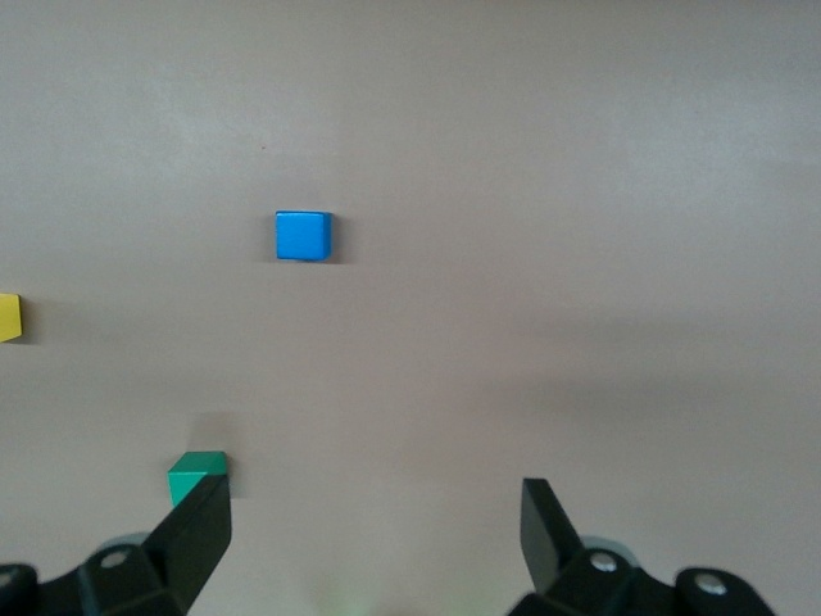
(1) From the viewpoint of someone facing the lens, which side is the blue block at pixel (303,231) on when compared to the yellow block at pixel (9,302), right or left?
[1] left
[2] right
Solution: [1]
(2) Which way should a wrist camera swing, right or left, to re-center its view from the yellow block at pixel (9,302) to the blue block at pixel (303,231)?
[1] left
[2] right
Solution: [2]
